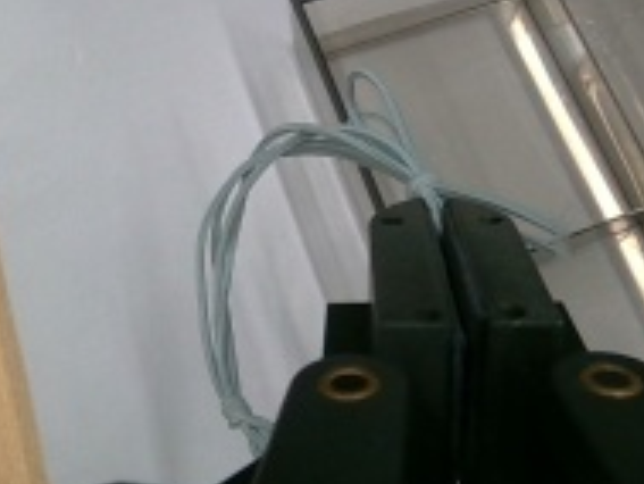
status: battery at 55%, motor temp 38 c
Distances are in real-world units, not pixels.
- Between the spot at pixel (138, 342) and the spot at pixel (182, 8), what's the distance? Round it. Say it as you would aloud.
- nine centimetres
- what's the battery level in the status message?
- 55%
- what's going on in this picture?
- a black gripper has a looped bundle of pale blue cord at its fingertips, above a white surface with a clear, shiny-edged container or frame off to the right.
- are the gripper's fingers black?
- yes, the gripper's fingers are black.
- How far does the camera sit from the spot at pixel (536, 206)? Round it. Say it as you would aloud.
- nineteen centimetres
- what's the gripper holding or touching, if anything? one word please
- cord
